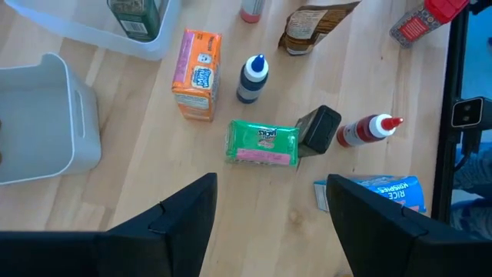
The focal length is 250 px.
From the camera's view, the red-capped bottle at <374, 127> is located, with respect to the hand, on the right.
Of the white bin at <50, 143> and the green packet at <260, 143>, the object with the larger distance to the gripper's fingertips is the white bin.
